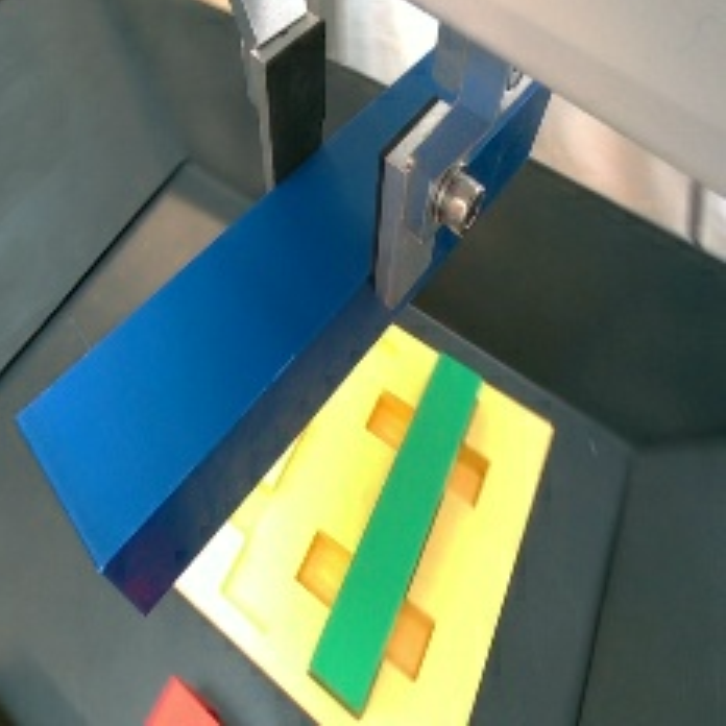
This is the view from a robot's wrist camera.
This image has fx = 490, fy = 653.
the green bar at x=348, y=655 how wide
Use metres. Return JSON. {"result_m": 0.038}
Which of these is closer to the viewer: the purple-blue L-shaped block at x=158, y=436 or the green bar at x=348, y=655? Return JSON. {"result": "purple-blue L-shaped block"}
